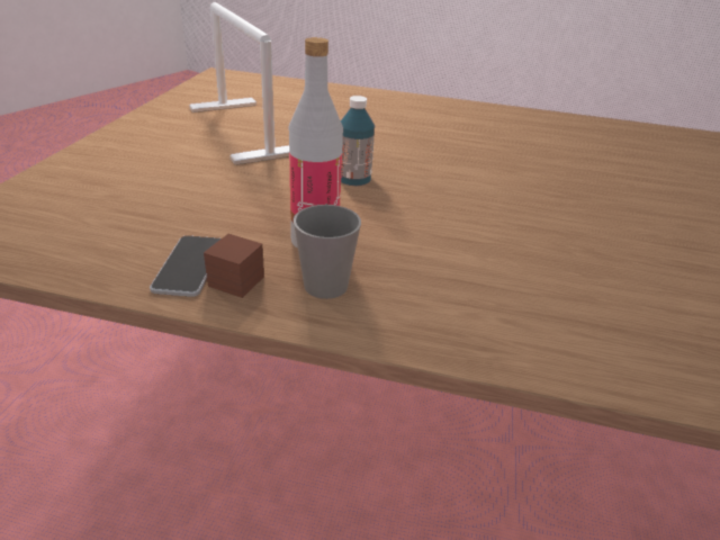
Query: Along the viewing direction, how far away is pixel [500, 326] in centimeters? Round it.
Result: 71
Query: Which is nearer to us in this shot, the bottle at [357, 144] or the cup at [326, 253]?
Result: cup
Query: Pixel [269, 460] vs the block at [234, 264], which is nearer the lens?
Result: block at [234, 264]
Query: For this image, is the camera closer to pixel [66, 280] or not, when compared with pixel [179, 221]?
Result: Yes
